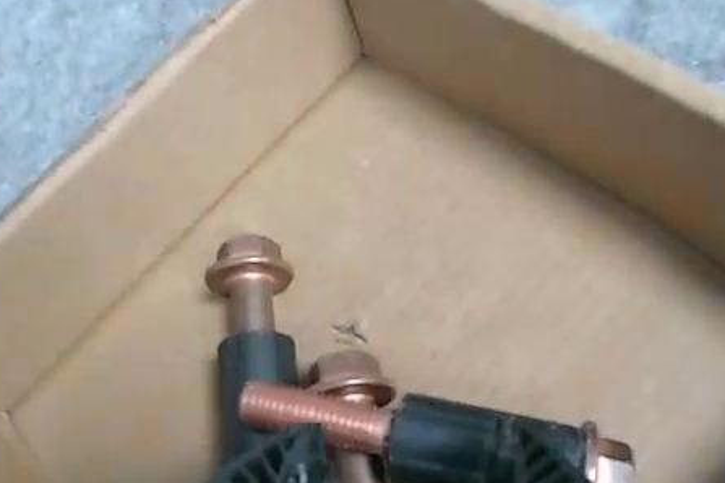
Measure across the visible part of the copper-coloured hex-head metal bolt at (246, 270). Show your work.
Actual size ≈ 2.3 cm
Edges: (231, 238), (273, 328)
Apparent size = √((273 - 231)² + (328 - 238)²) = 99 px
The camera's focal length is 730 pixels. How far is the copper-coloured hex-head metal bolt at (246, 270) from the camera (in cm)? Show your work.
Depth = focal length × actual size / apparent size = 730 × 2.3 / 99 = 17.0 cm
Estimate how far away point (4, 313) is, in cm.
16.9
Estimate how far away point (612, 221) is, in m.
0.163
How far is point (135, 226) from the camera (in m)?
0.181
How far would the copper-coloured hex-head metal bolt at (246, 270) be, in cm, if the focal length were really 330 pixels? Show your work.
Depth = focal length × actual size / apparent size = 330 × 2.3 / 99 = 7.7 cm
